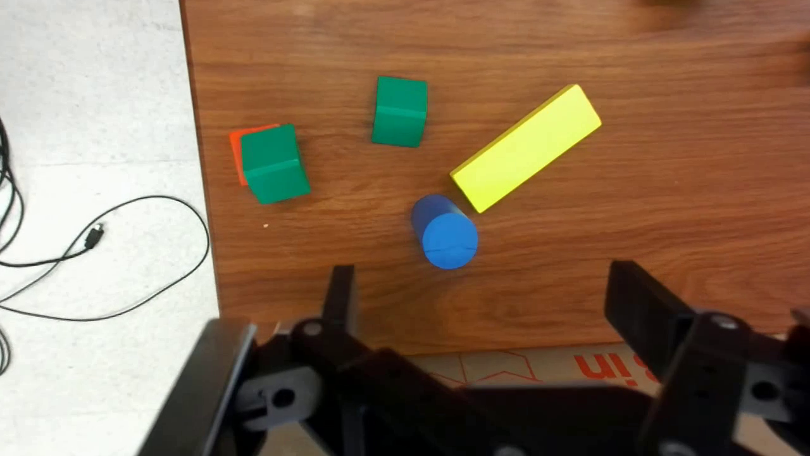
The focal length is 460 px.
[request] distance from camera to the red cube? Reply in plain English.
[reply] The red cube appears at a camera distance of 25.9 cm.
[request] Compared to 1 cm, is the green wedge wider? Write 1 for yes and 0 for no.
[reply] 1
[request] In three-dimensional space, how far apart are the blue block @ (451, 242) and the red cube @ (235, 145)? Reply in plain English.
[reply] From the blue block @ (451, 242) to the red cube it is 13.2 cm.
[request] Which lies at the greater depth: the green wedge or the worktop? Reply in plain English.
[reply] Comparing the worktop and the green wedge, the more distant object is the worktop.
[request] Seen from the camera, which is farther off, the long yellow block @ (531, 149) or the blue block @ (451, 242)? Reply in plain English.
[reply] When the long yellow block @ (531, 149) and the blue block @ (451, 242) are compared by camera distance, the farther is the long yellow block.
